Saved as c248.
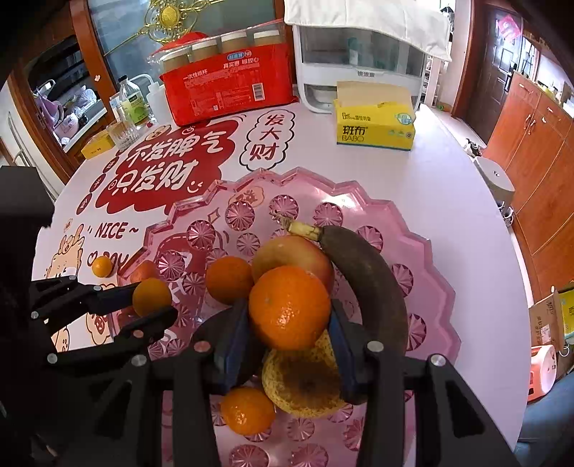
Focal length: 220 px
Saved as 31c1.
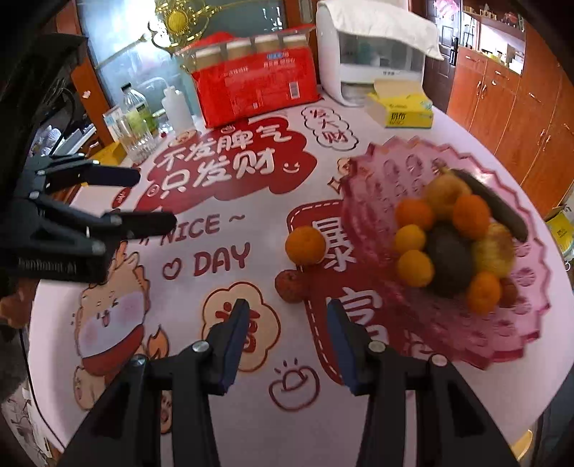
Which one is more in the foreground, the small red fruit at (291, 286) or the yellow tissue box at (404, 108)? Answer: small red fruit
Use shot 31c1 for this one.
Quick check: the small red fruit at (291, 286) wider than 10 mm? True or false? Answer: true
